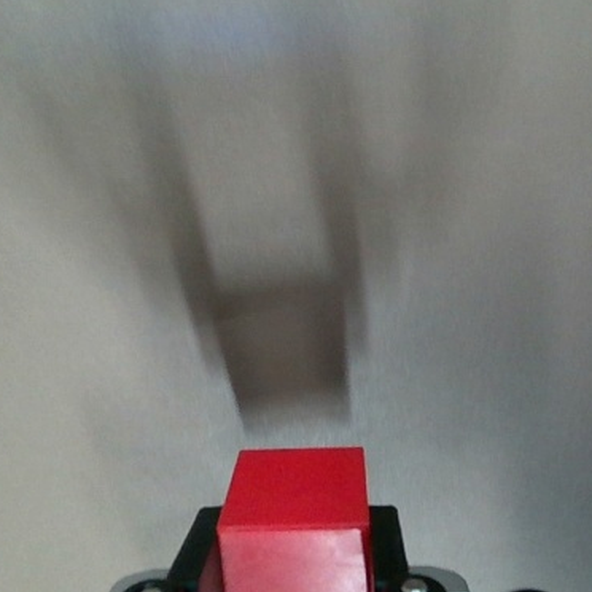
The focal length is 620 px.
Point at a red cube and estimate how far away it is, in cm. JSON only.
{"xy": [298, 548], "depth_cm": 13.9}
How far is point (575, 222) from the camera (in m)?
0.18
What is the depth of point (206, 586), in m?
0.13
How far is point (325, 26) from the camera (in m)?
0.15
